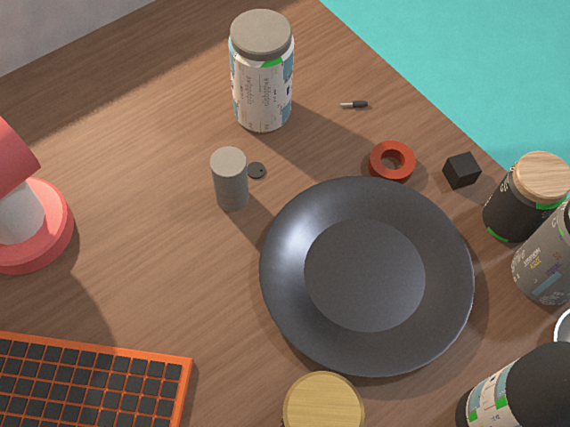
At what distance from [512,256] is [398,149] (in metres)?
0.20

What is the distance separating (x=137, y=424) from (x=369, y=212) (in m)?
0.36

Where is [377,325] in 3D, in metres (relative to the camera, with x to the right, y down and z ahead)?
(0.106, 0.128, 0.668)

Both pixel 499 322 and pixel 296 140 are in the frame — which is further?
pixel 296 140

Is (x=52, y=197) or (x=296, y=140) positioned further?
(x=296, y=140)

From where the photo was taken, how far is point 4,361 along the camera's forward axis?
2.056 ft

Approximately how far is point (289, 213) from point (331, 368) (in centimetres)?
19.5

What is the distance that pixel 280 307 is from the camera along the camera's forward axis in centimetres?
66.3

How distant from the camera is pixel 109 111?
80.3cm

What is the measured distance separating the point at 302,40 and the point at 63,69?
0.35 metres

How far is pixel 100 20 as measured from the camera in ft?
2.83

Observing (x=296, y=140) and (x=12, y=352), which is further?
(x=296, y=140)

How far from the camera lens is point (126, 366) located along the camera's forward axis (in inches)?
24.67

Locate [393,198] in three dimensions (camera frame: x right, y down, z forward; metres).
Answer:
(0.137, -0.019, 0.734)

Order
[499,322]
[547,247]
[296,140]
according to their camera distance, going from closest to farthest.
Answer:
[547,247]
[499,322]
[296,140]

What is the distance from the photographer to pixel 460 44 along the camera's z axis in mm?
1828

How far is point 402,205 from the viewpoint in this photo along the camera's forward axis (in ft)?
2.40

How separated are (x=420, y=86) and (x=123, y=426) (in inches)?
55.71

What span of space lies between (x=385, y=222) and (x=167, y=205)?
275 mm

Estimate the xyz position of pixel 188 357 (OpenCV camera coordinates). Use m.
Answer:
(-0.108, 0.161, 0.649)

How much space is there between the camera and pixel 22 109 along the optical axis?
2.625ft

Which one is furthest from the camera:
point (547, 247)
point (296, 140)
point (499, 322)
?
point (296, 140)

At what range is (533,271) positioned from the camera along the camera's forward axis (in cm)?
65.0
